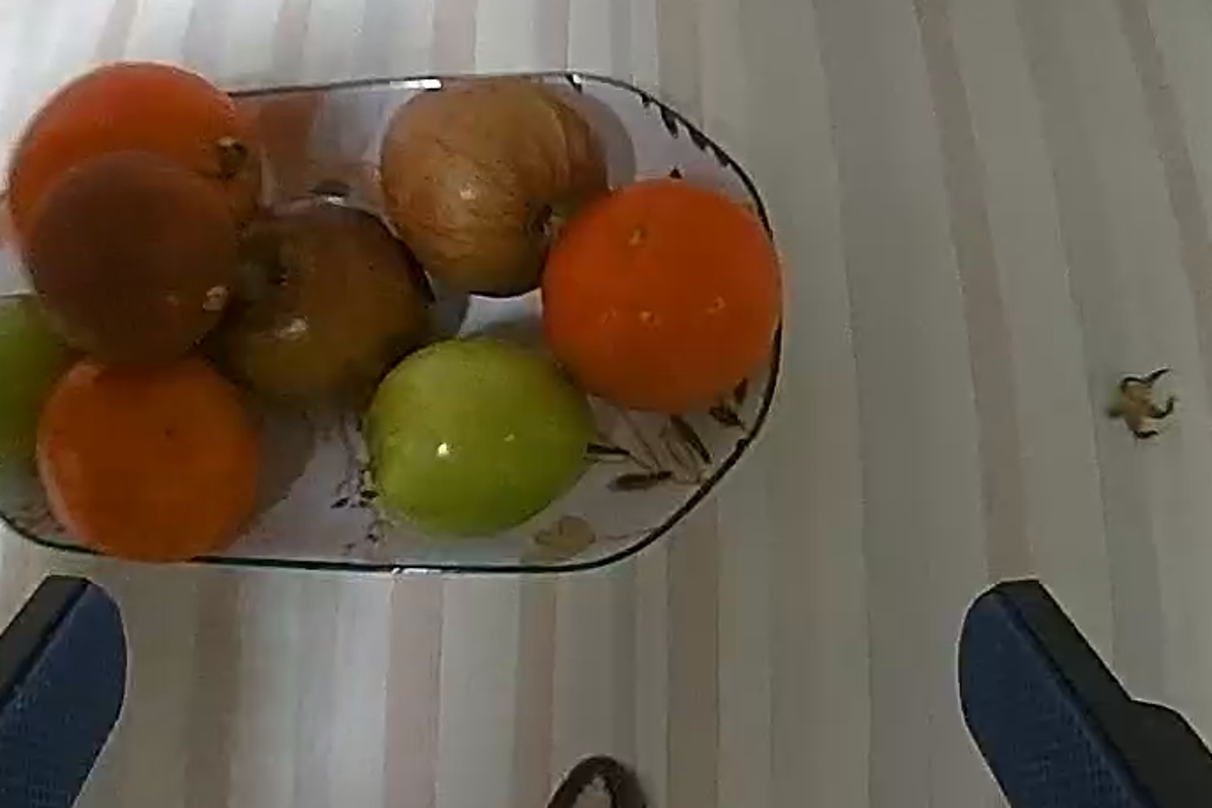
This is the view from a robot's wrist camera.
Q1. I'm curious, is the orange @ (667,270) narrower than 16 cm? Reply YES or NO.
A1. YES.

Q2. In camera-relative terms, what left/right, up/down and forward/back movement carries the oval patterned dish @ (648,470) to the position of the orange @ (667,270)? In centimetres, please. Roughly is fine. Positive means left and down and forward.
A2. [+0, -6, -3]

